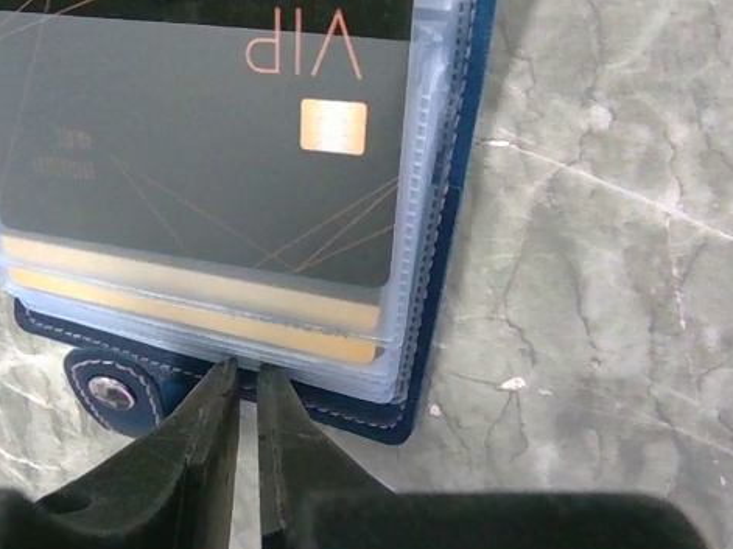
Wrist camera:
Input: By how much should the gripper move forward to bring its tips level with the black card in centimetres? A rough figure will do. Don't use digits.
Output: two centimetres
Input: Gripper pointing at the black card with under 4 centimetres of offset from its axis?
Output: no
